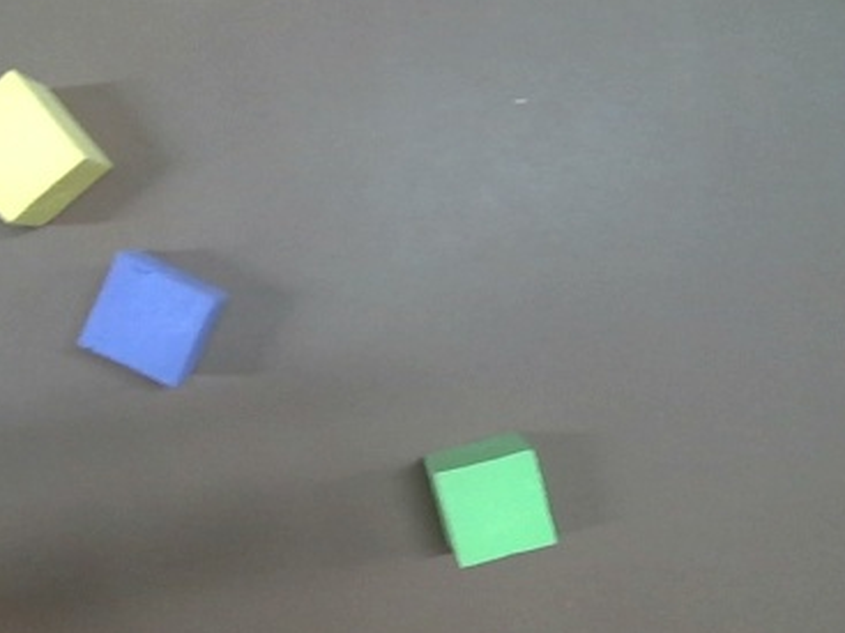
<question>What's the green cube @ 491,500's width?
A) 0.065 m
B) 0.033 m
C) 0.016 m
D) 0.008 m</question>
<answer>A) 0.065 m</answer>
